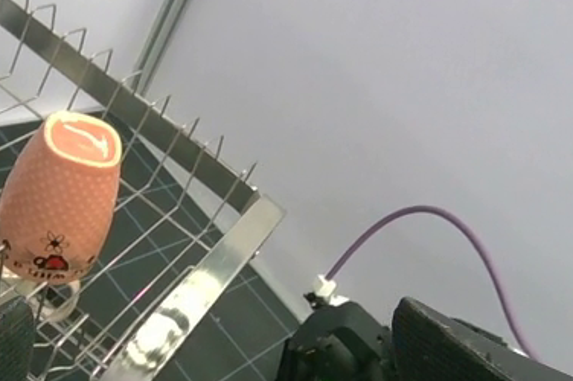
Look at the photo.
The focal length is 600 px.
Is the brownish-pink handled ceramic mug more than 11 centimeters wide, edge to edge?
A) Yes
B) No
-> B
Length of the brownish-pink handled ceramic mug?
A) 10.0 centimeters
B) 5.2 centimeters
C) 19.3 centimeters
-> A
